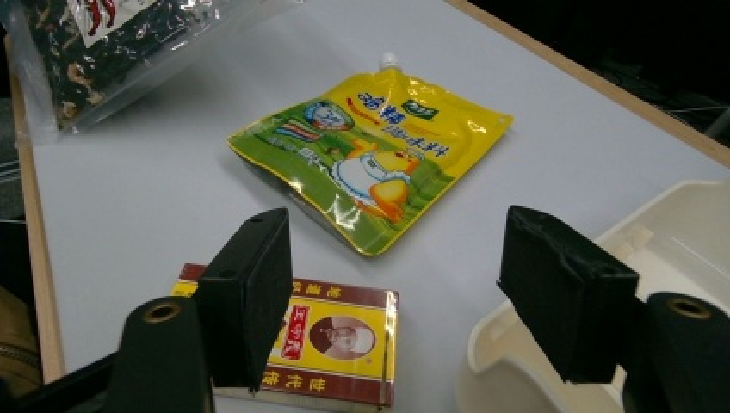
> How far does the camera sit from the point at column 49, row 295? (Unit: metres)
Its depth is about 0.216 metres.
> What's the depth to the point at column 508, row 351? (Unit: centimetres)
Roughly 18.0 centimetres.
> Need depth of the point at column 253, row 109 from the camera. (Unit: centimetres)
It's 33.9 centimetres away.
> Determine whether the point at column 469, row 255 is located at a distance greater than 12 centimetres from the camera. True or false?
true
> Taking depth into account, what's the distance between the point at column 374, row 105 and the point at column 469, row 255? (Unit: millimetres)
Roughly 165 millimetres in a straight line.
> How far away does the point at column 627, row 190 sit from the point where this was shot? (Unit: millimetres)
308 millimetres, roughly.
